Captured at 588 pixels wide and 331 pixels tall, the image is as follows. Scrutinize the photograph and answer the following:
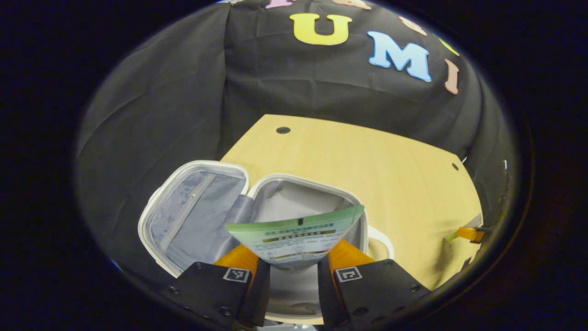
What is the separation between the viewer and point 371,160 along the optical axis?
483 millimetres

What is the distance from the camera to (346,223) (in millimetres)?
63

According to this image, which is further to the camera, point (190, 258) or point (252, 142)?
point (252, 142)

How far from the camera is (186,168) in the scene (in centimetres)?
32.3

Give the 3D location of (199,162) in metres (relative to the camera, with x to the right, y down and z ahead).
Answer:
(-0.262, -0.014, 0.342)

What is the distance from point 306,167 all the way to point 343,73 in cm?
72.0

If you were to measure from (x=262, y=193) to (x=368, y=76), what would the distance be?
36.11 inches

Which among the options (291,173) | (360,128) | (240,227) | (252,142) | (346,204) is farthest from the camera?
(360,128)

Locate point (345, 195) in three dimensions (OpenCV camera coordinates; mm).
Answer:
(108, 67, 286)

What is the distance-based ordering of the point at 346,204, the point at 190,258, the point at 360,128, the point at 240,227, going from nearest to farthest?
the point at 240,227 < the point at 190,258 < the point at 346,204 < the point at 360,128

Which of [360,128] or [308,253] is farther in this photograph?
[360,128]

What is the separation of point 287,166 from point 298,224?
1.294 ft

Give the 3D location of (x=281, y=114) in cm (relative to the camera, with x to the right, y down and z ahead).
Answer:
(-8.8, -40.7, 93.6)

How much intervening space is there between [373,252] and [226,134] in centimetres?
124.9

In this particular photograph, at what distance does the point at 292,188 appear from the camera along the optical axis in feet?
1.097

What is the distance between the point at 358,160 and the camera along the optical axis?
0.484 meters

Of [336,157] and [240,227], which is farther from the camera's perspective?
[336,157]

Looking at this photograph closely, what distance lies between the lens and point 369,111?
30.37 inches

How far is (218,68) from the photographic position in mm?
725

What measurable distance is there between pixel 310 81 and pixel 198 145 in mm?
865

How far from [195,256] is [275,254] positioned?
0.234 metres

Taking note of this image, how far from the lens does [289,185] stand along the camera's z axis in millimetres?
334

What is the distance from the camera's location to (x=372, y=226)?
0.297m
